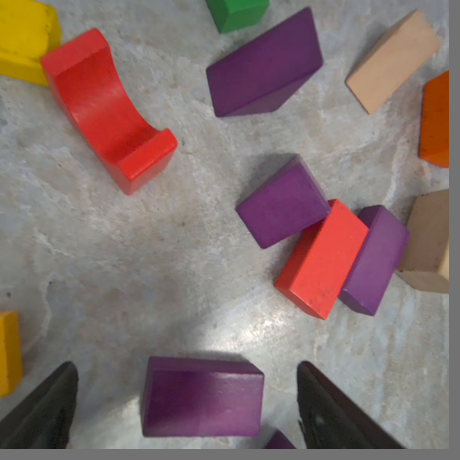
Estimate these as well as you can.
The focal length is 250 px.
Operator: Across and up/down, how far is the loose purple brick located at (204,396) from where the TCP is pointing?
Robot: Right by 0.7 cm, then down by 3.2 cm.
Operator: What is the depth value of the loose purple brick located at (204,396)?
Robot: 11.8 cm.
